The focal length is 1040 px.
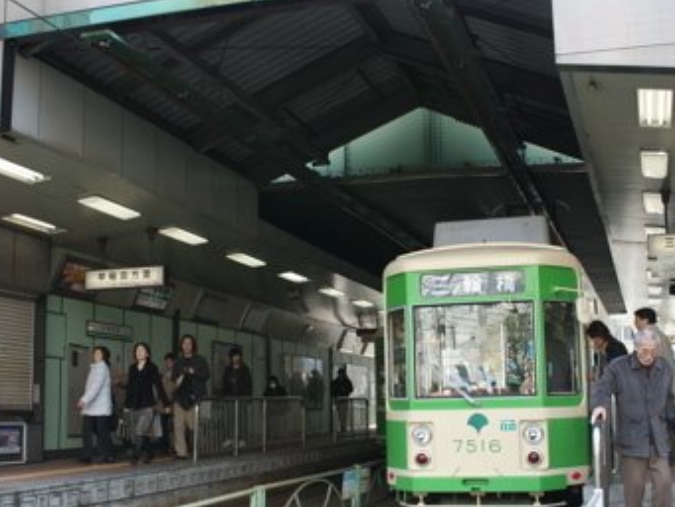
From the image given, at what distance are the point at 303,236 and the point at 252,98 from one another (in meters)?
9.62

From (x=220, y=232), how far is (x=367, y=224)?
6.21 metres

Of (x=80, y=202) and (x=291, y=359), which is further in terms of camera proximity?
(x=291, y=359)

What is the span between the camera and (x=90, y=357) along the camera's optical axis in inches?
687

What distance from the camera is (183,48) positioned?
1325 centimetres

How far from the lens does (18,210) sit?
14550 millimetres

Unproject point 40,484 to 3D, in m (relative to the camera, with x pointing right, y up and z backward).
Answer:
(-3.14, -2.44, -10.99)

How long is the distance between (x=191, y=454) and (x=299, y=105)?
18.9 ft

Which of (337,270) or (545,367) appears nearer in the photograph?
(545,367)

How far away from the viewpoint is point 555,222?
77.0 feet

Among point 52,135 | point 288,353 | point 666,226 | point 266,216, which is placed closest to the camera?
point 52,135

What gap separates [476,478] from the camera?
1037cm

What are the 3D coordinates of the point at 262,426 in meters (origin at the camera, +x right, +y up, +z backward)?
(-1.24, -2.86, -17.15)

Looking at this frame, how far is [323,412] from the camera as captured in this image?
1069 inches

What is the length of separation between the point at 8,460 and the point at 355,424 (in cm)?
1002

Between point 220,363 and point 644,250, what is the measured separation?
30.1 feet

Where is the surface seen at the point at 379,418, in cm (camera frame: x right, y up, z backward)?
(87, -348, -2185)

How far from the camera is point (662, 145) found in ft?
41.1

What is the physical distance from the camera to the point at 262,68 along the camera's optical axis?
588 inches

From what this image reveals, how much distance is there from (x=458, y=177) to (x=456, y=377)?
361 inches

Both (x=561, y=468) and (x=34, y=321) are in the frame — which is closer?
(x=561, y=468)

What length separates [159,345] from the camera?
20.0 metres

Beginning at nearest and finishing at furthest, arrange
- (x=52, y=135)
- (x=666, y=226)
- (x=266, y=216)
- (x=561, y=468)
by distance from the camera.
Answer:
(x=561, y=468), (x=52, y=135), (x=666, y=226), (x=266, y=216)
